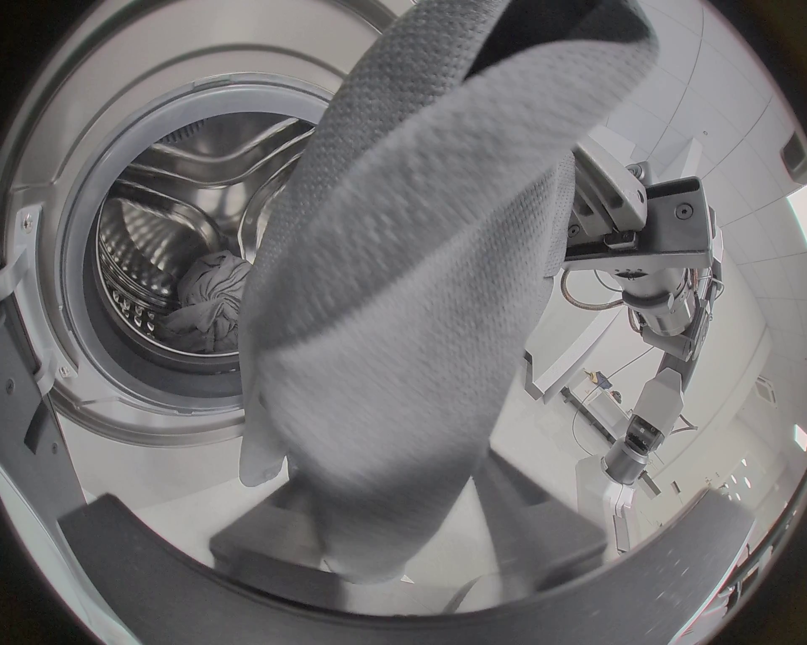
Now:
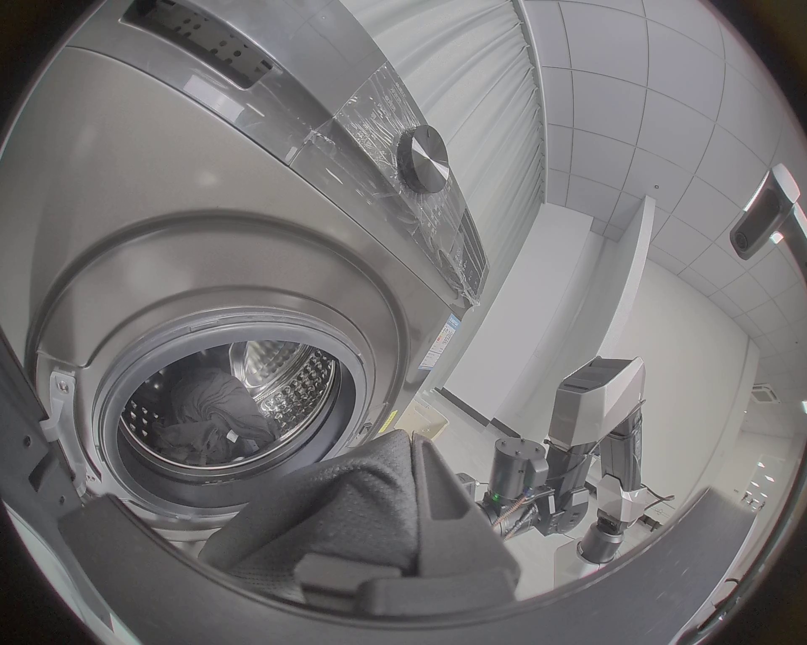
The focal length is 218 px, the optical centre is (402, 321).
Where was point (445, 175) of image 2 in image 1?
out of view
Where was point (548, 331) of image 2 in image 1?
hidden
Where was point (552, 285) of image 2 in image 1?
hidden
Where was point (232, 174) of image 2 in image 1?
out of view
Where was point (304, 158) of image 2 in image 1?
out of view
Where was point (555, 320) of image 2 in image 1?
hidden
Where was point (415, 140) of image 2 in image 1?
out of view
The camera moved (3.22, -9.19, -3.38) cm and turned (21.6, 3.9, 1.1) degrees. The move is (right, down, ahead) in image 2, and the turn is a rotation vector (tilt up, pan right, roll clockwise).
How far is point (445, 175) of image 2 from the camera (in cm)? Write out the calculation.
Match in image 1: out of view, so can't triangulate
Estimated depth ≈ 17.8 cm
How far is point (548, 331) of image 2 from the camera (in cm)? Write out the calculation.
Match in image 1: hidden, so can't triangulate
Estimated depth ≈ 215.4 cm
